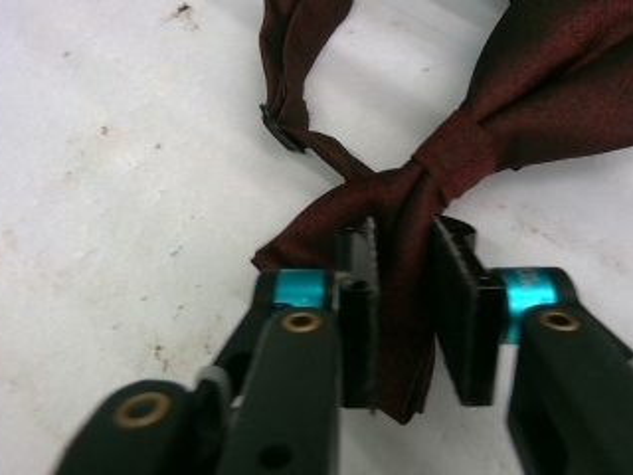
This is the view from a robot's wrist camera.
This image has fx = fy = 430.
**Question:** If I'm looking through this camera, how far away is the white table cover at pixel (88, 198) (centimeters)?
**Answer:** Estimated at 13.9 cm.

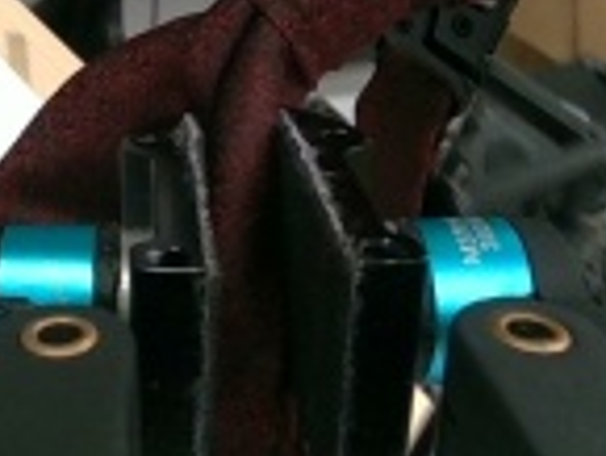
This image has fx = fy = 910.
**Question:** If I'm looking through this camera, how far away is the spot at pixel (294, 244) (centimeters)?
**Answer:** Estimated at 9.3 cm.

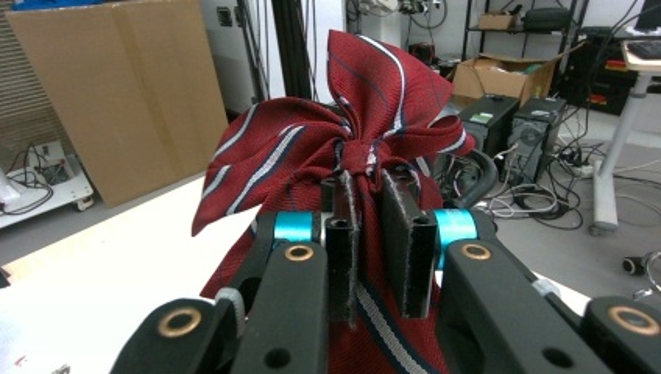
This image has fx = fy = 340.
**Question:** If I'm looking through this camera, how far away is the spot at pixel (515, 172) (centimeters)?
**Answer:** Estimated at 154.4 cm.

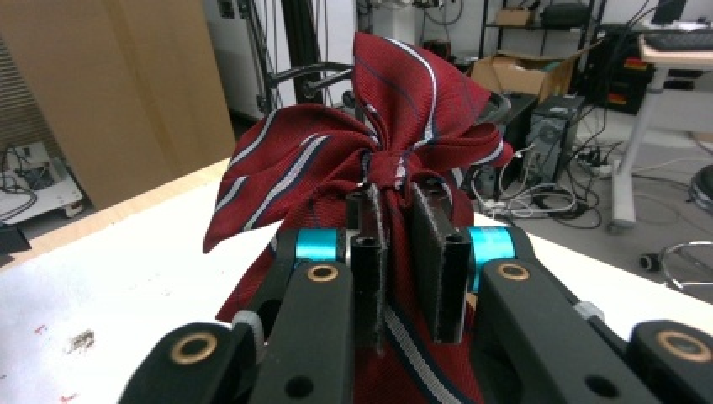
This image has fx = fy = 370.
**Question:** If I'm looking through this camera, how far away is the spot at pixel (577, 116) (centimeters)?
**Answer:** Estimated at 155.5 cm.

